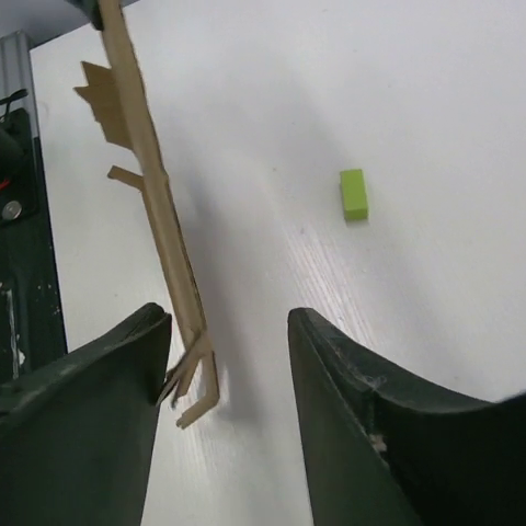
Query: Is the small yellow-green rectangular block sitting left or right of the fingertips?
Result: right
